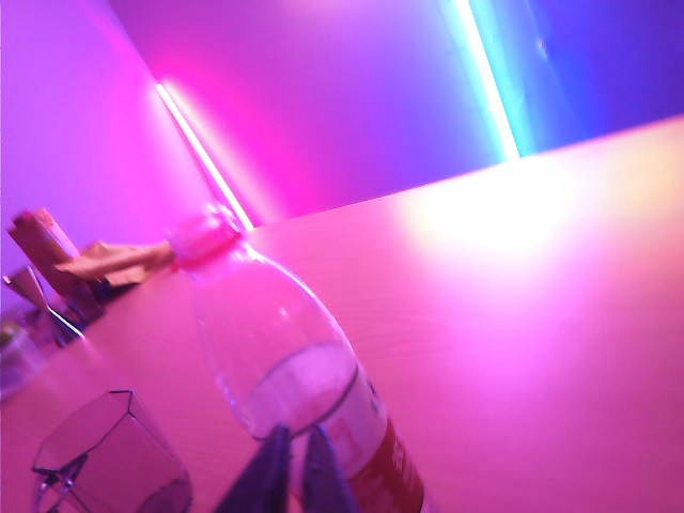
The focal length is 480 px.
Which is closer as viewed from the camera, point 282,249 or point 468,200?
point 468,200

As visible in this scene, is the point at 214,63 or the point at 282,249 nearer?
the point at 282,249

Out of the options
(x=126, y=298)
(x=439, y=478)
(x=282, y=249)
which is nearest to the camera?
(x=439, y=478)

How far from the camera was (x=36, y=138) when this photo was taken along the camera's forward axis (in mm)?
2044

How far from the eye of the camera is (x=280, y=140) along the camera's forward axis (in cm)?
238.3

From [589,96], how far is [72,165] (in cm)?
210.7

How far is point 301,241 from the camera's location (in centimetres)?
85.5

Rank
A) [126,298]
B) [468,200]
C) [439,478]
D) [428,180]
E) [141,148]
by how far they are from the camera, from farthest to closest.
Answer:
[141,148], [428,180], [126,298], [468,200], [439,478]

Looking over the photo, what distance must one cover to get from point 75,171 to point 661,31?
228.6cm

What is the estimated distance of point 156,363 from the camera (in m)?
0.675

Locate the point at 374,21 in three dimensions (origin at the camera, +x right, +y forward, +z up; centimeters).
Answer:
(10.1, 186.1, 88.8)

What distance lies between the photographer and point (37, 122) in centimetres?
205.8

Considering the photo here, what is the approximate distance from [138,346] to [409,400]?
1.727 ft

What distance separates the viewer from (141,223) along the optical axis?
2.395 metres

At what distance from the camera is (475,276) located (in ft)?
1.658

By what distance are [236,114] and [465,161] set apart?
116.2cm

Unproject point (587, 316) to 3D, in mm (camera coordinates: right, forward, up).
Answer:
(189, 385, -49)

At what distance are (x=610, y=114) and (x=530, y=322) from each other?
1570 millimetres

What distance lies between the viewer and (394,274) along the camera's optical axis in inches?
23.23

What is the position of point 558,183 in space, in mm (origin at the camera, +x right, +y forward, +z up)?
(259, 601, 88)

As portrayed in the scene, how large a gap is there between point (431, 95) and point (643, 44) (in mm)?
720

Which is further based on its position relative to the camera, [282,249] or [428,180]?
[428,180]

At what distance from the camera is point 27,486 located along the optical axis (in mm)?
538
